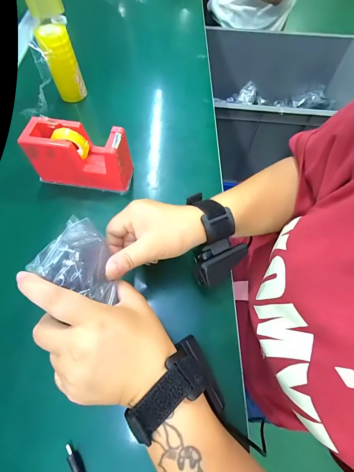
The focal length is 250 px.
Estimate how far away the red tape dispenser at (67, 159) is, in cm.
34.0
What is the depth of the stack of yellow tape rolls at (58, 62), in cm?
42.4
